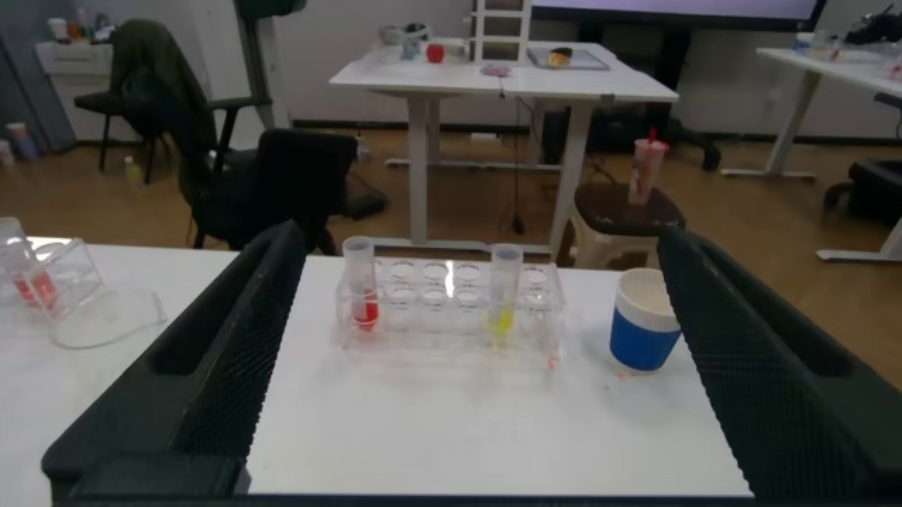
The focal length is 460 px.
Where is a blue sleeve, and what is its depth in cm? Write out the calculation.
Location: (644, 321)
Opposite edges: (640, 371), (653, 269)
Span in the image = sqrt((653 - 640)^2 + (371 - 269)^2) = 103 px
Physical span ≈ 10.7 cm
Distance = focal length * physical span / span in the image = 460 * 10.7 / 103 = 47.8 cm
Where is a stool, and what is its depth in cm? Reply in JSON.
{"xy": [627, 211], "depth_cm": 132.1}
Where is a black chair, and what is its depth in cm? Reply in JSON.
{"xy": [275, 175], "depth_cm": 112.9}
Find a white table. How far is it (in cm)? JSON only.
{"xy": [464, 421], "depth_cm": 42.9}
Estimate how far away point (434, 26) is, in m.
2.968
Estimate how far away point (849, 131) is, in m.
3.199
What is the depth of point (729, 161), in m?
2.921
